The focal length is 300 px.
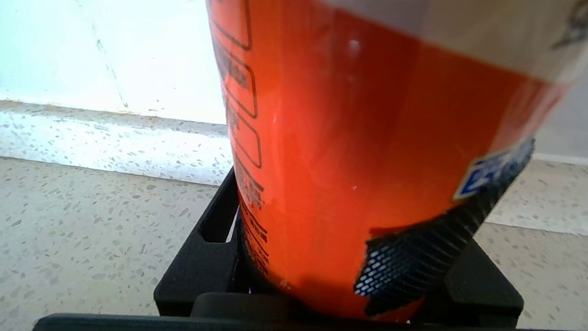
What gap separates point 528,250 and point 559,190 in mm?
38

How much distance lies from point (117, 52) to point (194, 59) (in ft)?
0.147

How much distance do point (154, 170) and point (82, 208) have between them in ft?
0.158

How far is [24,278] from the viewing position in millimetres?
153

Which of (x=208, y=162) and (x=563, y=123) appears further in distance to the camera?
(x=208, y=162)

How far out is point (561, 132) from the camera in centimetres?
14.8

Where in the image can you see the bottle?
(345, 115)

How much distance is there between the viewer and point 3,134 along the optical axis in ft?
0.678

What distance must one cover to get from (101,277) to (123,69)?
0.114 metres

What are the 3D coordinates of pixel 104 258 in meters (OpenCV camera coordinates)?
(-0.105, 0.049, 0.162)

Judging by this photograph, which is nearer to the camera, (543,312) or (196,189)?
(543,312)

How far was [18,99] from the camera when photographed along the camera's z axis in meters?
0.199

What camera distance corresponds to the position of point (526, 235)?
17.8cm

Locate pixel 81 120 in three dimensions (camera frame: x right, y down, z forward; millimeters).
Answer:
(-136, -31, 188)

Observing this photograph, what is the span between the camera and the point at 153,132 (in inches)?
7.19

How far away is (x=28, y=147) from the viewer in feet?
0.693

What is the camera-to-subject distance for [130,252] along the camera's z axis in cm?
16.6
